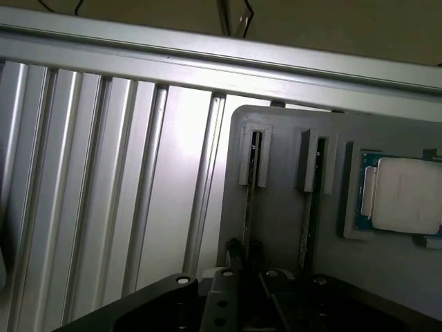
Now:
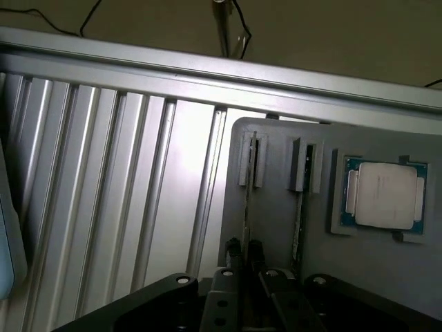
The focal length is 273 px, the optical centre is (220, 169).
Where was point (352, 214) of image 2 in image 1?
[368, 217]
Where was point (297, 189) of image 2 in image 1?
[306, 189]
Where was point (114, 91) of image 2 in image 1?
[98, 76]
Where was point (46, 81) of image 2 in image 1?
[21, 64]
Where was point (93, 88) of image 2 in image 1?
[74, 73]
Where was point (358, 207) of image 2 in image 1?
[376, 209]
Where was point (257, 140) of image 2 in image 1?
[260, 132]
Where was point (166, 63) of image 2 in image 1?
[157, 43]
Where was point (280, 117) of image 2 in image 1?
[287, 105]
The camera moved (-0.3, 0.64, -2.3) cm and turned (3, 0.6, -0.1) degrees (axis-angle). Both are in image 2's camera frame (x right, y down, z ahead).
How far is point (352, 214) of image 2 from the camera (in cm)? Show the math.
Match in image 1: (368, 217)
Lens distortion: small
Corrected for the turn = (368, 217) rotated by (-3, -0.6, 0.1) degrees = (366, 232)
Parallax in y = 232 - 214 = 18 px
Pixels from centre = 232 - 169 = 63 px
Depth = (focal length * move down - pixels from centre * move ahead) / parallax = (273 * 0.64 - 63 * (-2.3)) / 18 = (174.72 - (-144.9)) / 18 = 319.62 / 18 = 17.8 cm
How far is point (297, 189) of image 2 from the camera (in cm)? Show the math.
Match in image 1: (306, 189)
Lens distortion: small
Corrected for the turn = (306, 189) rotated by (-3, -0.6, 0.1) degrees = (303, 203)
Parallax in y = 203 - 189 = 14 px
Pixels from centre = 203 - 169 = 34 px
Depth = (focal length * move down - pixels from centre * move ahead) / parallax = (273 * 0.64 - 34 * (-2.3)) / 14 = (174.72 - (-78.2)) / 14 = 252.92 / 14 = 18.1 cm
